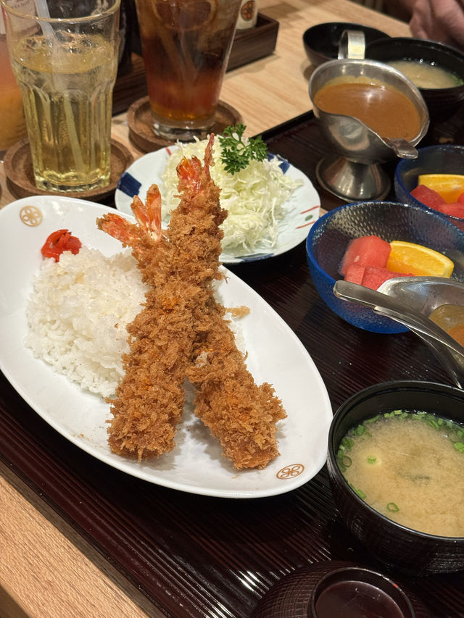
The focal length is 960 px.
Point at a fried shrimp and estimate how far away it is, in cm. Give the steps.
Pixel: (187, 332)
Edge pixels: (178, 164), (239, 469)
Apparent span = sqrt((239 - 178)^2 + (469 - 164)^2) = 311 px
True span ≈ 20.1 cm
Distance = focal length * true span / apparent span = 960 * 20.1 / 311 = 62.0 cm
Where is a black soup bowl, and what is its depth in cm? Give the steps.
Pixel: (330, 39)
Edge pixels: (304, 46), (386, 32)
Apparent span = sqrt((386 - 304)^2 + (46 - 32)^2) = 83 px
True span ≈ 8.4 cm
Distance = focal length * true span / apparent span = 960 * 8.4 / 83 = 97.2 cm
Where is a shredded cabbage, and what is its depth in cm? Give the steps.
Pixel: (238, 196)
Edge pixels: (167, 160), (280, 219)
Apparent span = sqrt((280 - 167)^2 + (219 - 160)^2) = 127 px
True span ≈ 10.3 cm
Distance = focal length * true span / apparent span = 960 * 10.3 / 127 = 77.9 cm
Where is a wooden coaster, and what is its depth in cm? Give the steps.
Pixel: (27, 175)
Edge pixels: (5, 172), (125, 169)
Apparent span = sqrt((125 - 5)^2 + (172 - 169)^2) = 120 px
True span ≈ 9.9 cm
Distance = focal length * true span / apparent span = 960 * 9.9 / 120 = 79.2 cm
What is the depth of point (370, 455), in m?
0.585
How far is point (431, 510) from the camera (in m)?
0.565
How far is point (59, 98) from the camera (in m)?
0.737
